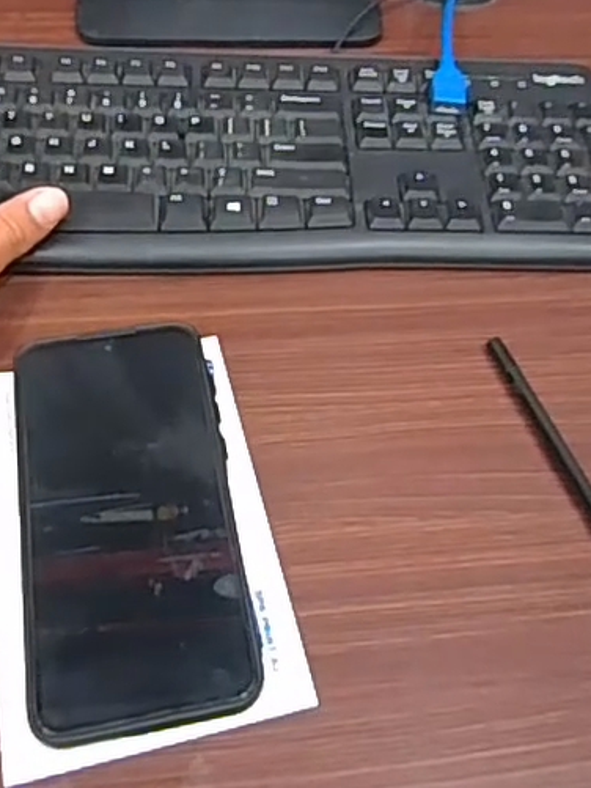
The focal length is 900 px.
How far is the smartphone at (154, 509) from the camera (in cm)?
35.2
